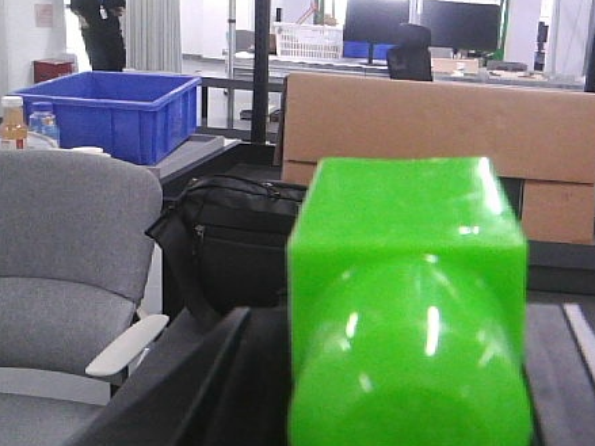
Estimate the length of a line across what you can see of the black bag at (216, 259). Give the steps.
Actual size ≈ 18.0 cm
Edges: (204, 325), (232, 177)
Apparent size = √((232 − 204)² + (325 − 177)²) = 151 px
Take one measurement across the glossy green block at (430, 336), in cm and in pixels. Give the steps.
Actual size ≈ 2.9 cm
Edges: (293, 336), (522, 336)
Apparent size = 522 − 293 = 229 px
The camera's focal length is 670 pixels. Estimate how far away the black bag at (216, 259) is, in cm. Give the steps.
Distance from the camera = focal length × actual size / apparent size = 670 × 18.0 / 151 = 79.9 cm
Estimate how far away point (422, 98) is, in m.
0.944
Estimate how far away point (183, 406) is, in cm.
8.2
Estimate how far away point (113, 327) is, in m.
1.178
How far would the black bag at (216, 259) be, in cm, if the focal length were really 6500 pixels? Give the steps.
Distance from the camera = focal length × actual size / apparent size = 6500 × 18.0 / 151 = 774.8 cm
